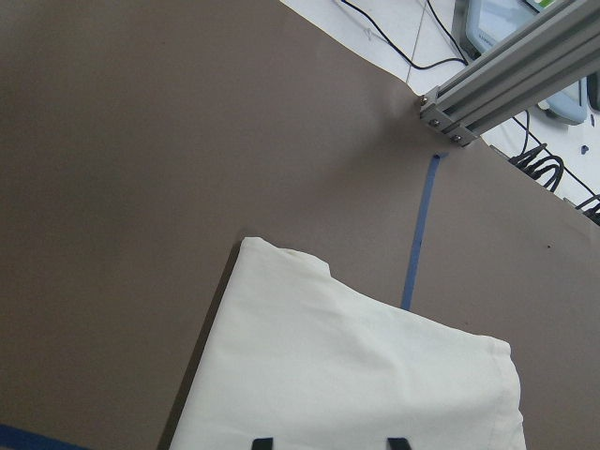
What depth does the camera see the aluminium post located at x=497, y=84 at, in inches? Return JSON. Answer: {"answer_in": 15.7}
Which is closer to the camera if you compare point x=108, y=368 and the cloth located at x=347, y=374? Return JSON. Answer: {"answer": "point x=108, y=368"}
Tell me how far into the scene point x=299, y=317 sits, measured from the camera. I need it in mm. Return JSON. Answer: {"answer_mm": 336}
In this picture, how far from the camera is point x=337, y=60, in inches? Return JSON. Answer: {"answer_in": 17.0}
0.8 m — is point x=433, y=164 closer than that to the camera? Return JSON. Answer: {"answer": true}
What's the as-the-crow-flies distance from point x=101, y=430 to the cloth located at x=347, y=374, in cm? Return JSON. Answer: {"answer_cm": 17.6}
